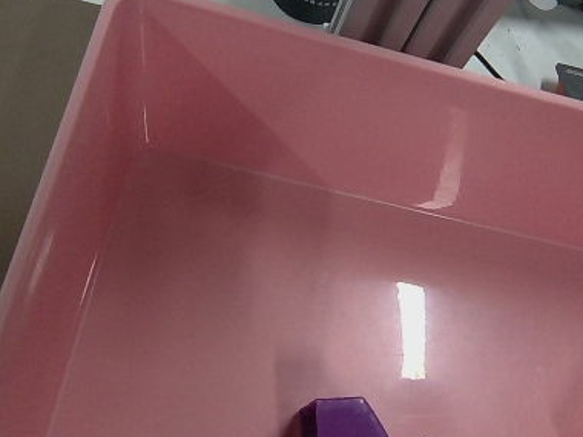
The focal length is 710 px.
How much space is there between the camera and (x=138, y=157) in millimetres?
327

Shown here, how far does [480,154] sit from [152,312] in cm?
15.4

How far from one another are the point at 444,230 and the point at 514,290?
4.4cm

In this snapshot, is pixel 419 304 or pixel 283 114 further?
pixel 419 304

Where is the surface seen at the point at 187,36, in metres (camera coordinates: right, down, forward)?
(-0.038, -0.067, 0.261)

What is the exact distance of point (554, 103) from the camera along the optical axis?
265 mm

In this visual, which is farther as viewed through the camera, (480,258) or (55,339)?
(480,258)

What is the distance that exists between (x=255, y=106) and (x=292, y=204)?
0.06m

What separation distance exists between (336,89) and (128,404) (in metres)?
0.15

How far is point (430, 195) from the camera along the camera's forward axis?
336 millimetres

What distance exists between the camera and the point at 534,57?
550 mm

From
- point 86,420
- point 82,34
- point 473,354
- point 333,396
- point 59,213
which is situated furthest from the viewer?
point 82,34

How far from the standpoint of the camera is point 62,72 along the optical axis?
34.2cm

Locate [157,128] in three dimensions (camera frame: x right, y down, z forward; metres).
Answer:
(-0.059, -0.040, 0.315)

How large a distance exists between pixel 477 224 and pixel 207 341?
0.474 ft

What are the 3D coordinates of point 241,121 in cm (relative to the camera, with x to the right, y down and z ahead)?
(-2.1, -4.1, 30.5)

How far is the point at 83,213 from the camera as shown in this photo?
25.8cm

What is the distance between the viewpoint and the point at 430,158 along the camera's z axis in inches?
12.18

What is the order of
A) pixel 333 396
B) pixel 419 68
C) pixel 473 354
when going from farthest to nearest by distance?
pixel 473 354 → pixel 333 396 → pixel 419 68

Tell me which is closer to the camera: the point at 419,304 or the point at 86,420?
the point at 86,420

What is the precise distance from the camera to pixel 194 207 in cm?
32.5

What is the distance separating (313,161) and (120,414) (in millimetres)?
134

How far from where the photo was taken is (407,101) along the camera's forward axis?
0.28m
